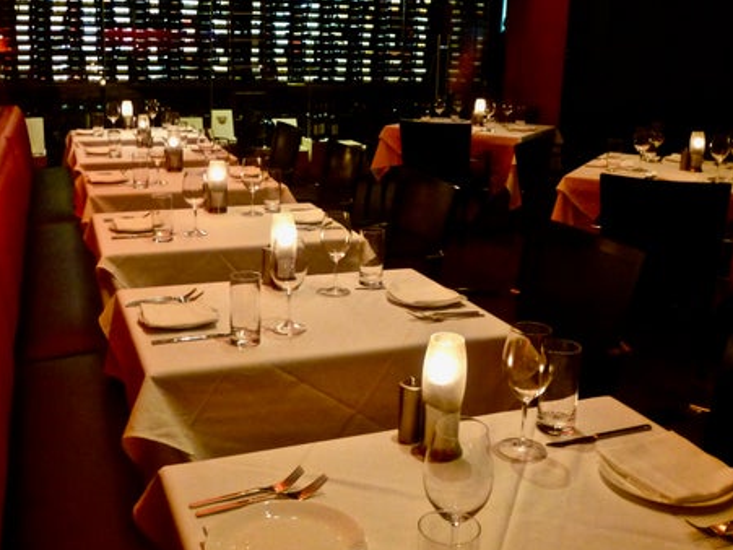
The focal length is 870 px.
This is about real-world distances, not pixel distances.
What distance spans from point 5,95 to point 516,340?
6.85m

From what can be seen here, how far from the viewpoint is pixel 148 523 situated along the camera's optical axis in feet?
4.99

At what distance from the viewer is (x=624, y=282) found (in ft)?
7.94

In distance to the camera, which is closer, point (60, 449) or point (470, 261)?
point (60, 449)

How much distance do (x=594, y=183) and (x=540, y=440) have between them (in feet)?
10.1

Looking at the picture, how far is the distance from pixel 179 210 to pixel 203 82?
5.19m

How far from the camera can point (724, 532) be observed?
4.41 ft

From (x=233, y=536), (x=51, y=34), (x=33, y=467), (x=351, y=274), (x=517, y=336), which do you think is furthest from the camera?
(x=51, y=34)

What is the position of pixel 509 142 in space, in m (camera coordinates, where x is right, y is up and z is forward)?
(1.06, 0.98, 6.41)

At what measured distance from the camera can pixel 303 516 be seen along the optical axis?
4.32ft

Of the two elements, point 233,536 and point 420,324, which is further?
point 420,324

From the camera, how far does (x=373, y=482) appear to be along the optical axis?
4.82ft

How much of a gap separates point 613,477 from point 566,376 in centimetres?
21

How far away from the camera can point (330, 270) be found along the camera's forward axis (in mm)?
3152

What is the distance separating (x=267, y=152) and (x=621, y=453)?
13.9 feet

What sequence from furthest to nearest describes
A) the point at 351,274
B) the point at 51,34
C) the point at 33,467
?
the point at 51,34 → the point at 351,274 → the point at 33,467

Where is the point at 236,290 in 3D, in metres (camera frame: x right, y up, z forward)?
(-0.30, -0.03, 2.00)

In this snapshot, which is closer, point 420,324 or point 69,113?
point 420,324

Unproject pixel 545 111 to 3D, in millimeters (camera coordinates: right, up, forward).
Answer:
(1730, 1585, 8380)

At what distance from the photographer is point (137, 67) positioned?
8.15 meters

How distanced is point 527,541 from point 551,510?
11cm

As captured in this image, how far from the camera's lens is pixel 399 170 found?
415 cm

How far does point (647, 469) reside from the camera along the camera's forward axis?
149 cm
